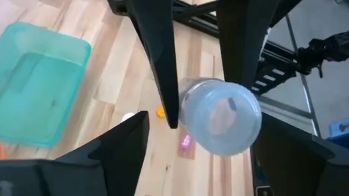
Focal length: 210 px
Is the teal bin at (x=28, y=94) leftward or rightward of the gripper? I'm going with left.
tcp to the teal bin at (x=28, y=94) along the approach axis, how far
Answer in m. I'd say 0.226 m.
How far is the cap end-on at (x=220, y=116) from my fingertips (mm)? Around 24 mm, I'd say.
